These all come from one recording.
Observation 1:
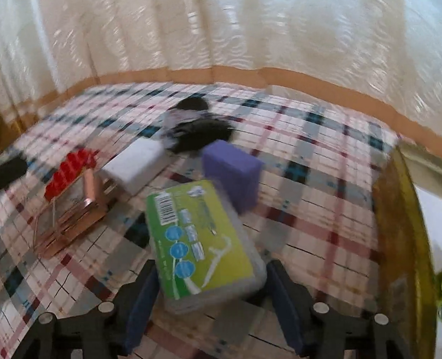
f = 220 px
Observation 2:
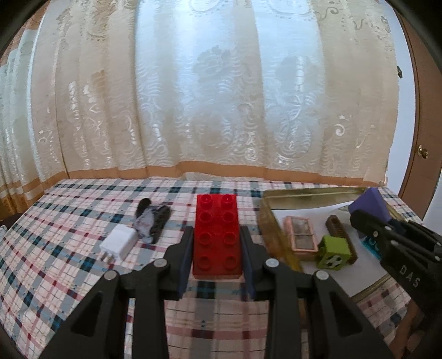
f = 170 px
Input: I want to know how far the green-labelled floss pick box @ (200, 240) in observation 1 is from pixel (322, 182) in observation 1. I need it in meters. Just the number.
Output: 0.12
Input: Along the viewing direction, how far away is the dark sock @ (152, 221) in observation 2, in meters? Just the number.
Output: 0.22
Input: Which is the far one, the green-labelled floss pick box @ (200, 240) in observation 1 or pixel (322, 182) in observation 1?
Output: pixel (322, 182) in observation 1
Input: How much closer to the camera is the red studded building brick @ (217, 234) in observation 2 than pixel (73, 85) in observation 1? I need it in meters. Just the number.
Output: 0.34
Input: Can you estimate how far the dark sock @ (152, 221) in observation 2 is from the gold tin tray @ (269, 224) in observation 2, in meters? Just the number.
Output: 0.16
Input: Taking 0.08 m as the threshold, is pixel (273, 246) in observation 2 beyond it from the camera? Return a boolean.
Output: True
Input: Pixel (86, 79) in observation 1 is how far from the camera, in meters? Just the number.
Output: 0.44
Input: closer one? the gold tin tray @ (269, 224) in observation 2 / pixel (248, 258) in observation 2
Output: pixel (248, 258) in observation 2
